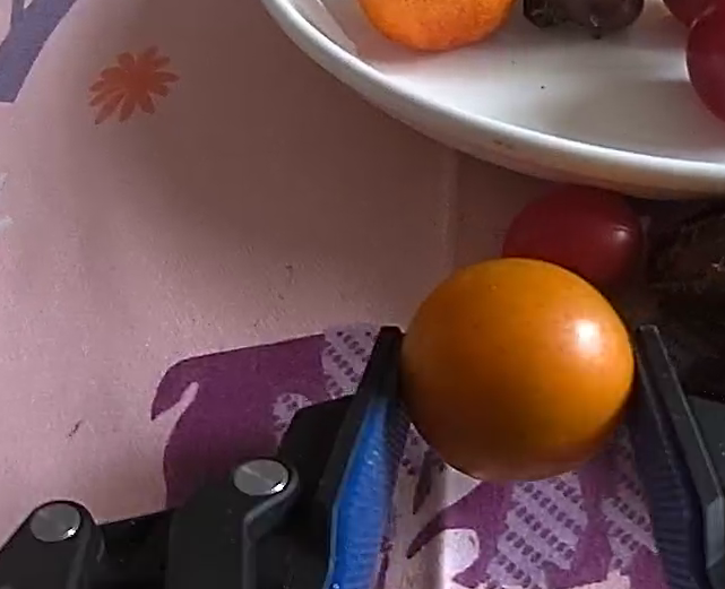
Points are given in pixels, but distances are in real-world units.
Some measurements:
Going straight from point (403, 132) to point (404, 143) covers 4 mm.
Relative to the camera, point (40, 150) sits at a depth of 202 mm.
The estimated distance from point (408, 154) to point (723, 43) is 87 mm.
